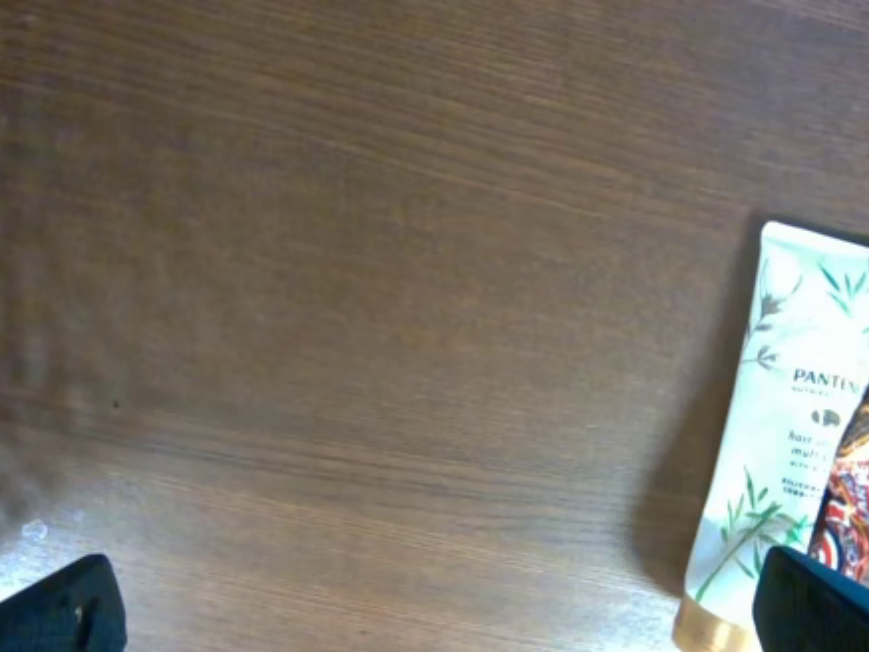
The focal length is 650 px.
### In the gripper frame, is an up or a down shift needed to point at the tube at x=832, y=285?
down

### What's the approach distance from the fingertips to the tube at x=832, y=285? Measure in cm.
21.1 cm

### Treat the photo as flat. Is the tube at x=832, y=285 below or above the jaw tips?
above

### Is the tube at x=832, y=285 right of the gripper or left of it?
right

